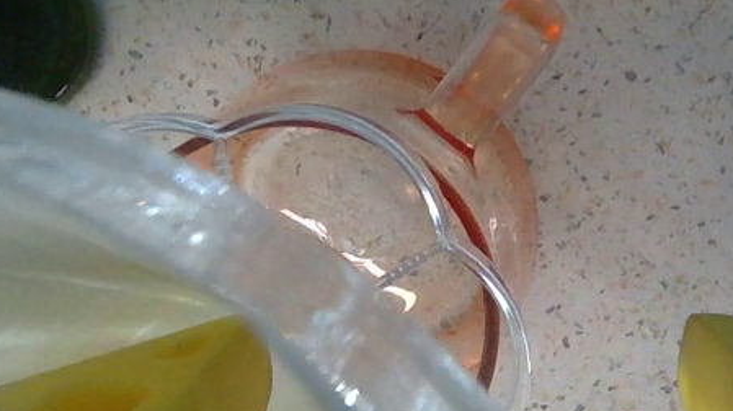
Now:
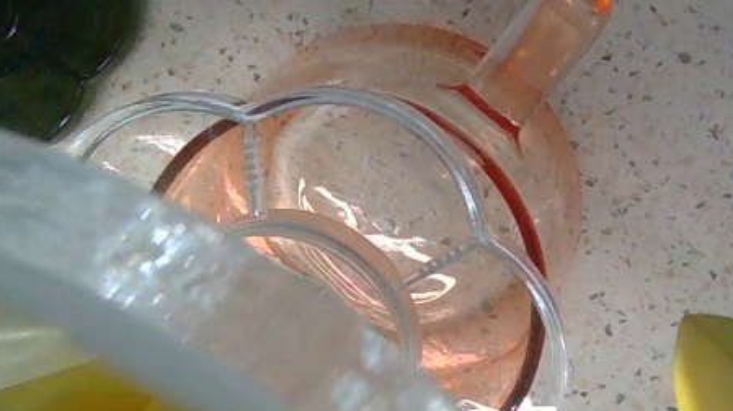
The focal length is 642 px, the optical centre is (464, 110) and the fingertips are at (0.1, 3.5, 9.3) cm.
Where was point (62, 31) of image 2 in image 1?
[19, 60]
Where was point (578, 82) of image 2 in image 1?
[530, 101]
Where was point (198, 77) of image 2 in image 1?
[157, 103]
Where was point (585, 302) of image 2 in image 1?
[542, 315]
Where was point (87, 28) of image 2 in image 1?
[44, 56]
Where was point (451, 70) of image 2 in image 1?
[408, 95]
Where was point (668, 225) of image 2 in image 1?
[620, 238]
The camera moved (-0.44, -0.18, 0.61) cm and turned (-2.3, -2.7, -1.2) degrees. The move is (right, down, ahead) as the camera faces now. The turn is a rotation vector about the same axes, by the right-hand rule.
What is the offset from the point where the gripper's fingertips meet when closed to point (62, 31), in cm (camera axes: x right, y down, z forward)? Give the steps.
Match in image 1: (19, 60)
Lens distortion: small
Corrected for the turn = (19, 60) rotated by (2.3, 2.7, 1.2) degrees = (62, 27)
Parallax in y = 27 − 31 = -4 px, too small to triangulate
Estimated depth ≈ 18.8 cm
Right of the camera ≈ -11.9 cm
Down from the camera ≈ -2.4 cm
From the fingertips = (right, down, depth) − fingertips = (-11.9, -2.4, 18.8) − (0.1, 3.5, 9.3) = (-12.0, -5.9, 9.5) cm
Between the fingers? no
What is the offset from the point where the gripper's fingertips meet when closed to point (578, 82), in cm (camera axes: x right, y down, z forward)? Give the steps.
Match in image 1: (530, 101)
Lens distortion: small
Corrected for the turn = (530, 101) rotated by (2.3, 2.7, 1.2) degrees = (561, 77)
Parallax in x = 561 − 578 = -17 px
Pixels from centre = 561 − 464 = 97 px
Depth = (focal length × move right − pixels from centre × move ahead) / parallax = (642 × (-0.44) − 97 × 0.61) / (-17) = (-282.48 − 59.17) / (-17) = -341.65 / (-17) = 20.1 cm
Right of the camera = (x − centre x) × depth / focal length = (578 − 464) × 20.1 / 642 = 3.6 cm
Down from the camera = (y − centre y) × depth / focal length = (82 − 110) × 20.1 / 642 = -0.9 cm
From the fingertips = (right, down, depth) − fingertips = (3.6, -0.9, 20.1) − (0.1, 3.5, 9.3) = (3.5, -4.4, 10.8) cm
Between the fingers? no
